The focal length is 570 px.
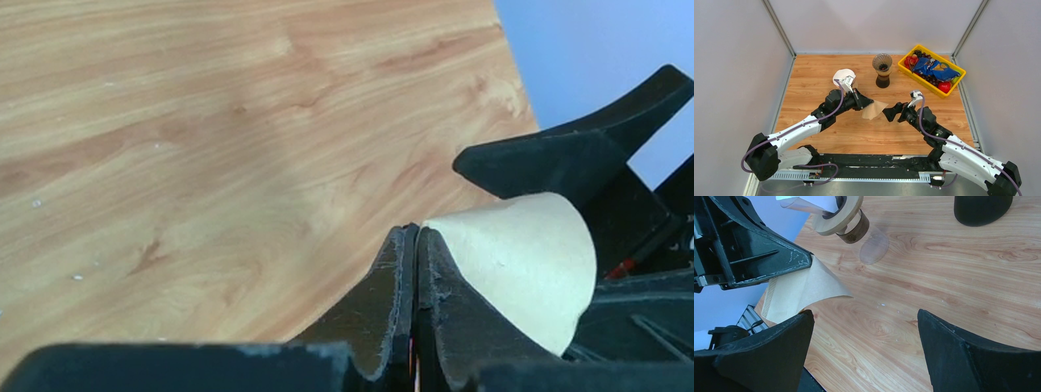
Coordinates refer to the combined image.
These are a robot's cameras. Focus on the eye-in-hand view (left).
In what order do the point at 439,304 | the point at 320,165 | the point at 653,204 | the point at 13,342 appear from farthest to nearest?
the point at 320,165 > the point at 13,342 > the point at 653,204 > the point at 439,304

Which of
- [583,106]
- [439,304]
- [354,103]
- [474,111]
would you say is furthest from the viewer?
[583,106]

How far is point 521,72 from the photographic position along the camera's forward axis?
0.729 meters

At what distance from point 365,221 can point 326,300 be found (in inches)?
2.82

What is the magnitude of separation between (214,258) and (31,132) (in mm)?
114

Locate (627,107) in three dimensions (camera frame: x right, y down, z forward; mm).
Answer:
(135, -43, 258)

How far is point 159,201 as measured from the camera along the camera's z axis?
1.086ft

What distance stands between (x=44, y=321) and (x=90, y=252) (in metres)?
0.038

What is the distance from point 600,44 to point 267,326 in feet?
1.744

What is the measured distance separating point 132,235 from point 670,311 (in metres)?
0.261

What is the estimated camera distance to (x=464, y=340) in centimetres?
7.7

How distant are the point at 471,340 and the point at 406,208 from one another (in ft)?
1.321

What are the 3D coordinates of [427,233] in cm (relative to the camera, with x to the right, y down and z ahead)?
(2.0, 0.9, 13.6)

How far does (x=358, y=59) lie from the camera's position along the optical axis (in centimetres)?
47.0

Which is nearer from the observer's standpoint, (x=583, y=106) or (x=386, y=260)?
(x=386, y=260)

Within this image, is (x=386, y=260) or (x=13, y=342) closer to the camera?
(x=386, y=260)

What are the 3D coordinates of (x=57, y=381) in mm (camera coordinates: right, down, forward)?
(-16, 10, 35)

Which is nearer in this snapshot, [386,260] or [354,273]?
[386,260]

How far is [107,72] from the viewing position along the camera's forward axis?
324 millimetres

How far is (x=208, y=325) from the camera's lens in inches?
13.30

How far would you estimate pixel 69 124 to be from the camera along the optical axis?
1.002 feet

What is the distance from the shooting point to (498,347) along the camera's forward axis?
0.243 feet

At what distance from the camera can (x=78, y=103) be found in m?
0.311
